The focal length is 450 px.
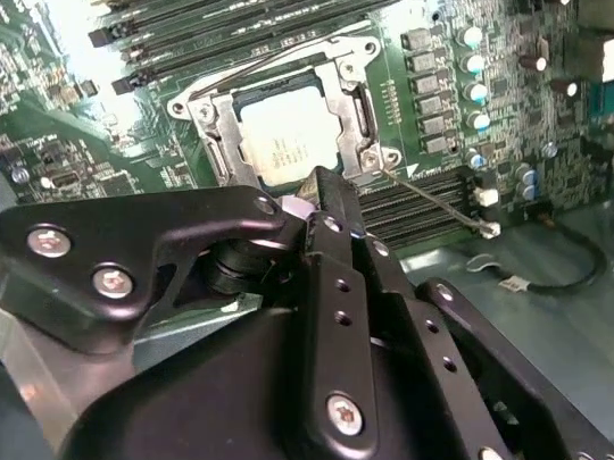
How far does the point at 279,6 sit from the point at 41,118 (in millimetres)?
124

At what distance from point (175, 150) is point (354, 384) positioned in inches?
7.13

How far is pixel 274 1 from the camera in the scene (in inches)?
7.56

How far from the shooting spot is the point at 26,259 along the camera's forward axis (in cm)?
6.4

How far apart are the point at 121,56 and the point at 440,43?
0.146m

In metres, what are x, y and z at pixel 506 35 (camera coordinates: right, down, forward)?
(0.094, -0.092, 0.210)

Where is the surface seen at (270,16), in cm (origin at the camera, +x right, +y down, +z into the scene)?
(-1.6, -9.4, 19.5)

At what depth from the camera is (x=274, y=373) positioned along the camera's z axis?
0.242 feet

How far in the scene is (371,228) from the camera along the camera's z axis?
0.828 feet

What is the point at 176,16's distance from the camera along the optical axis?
19.0 centimetres

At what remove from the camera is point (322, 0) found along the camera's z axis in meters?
0.194

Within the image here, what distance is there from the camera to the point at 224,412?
0.207ft

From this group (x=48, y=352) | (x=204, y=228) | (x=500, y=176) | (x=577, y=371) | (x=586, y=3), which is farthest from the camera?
(x=500, y=176)

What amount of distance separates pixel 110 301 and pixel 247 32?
164 mm

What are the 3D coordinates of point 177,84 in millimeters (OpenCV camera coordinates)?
(-60, -68, 207)

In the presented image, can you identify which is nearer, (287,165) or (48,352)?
(48,352)

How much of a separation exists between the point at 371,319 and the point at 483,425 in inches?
1.53

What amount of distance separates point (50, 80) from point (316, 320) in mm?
191

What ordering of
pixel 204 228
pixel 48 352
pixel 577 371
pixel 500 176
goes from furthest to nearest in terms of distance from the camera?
pixel 500 176 → pixel 577 371 → pixel 204 228 → pixel 48 352

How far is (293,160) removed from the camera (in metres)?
0.222

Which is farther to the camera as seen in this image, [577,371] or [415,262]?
[415,262]

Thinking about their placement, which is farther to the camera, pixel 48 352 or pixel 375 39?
pixel 375 39

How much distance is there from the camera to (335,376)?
0.226ft
